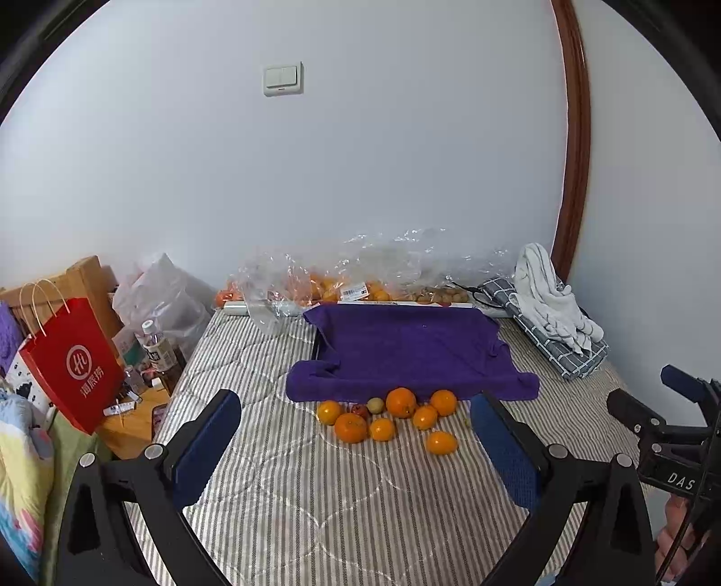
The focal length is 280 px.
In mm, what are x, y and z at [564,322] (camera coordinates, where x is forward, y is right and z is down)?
(444, 422, 20)

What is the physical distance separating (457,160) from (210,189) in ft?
1.936

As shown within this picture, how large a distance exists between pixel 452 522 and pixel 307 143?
2.305 ft

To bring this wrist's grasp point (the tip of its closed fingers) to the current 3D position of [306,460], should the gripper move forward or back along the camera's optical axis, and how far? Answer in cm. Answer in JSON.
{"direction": "forward", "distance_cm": 17.2}

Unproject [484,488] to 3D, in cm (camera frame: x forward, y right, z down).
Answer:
(26.1, 15.6, 21.3)

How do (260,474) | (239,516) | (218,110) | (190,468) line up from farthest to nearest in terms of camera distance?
(218,110)
(260,474)
(239,516)
(190,468)

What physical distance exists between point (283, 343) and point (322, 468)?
0.837 feet

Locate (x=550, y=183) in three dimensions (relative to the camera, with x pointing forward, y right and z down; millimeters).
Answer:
(580, 552, -368)

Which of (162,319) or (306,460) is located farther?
(162,319)

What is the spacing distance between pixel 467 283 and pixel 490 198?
0.235m

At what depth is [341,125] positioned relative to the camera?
0.504m

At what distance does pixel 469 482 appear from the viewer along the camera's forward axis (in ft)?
0.886

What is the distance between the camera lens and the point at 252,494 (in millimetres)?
253

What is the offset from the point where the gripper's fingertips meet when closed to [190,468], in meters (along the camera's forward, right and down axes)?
(-0.067, -0.050, 0.013)

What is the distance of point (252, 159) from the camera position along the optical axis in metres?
0.525

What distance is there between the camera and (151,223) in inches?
22.25

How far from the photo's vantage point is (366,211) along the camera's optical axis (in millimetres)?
612

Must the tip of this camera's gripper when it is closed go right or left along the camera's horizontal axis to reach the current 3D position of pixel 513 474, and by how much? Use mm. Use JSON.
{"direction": "right", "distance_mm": 51}

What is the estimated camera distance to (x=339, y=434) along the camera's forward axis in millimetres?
319

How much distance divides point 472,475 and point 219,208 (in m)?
0.718

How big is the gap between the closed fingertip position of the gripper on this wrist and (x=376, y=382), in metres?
0.250

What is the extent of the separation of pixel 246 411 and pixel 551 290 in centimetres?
60.4

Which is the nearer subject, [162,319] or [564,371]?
[564,371]

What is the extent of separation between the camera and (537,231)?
65.7 cm

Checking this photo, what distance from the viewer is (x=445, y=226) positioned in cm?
64.2

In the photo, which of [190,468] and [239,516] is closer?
[190,468]

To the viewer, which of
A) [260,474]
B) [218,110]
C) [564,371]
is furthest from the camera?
[218,110]
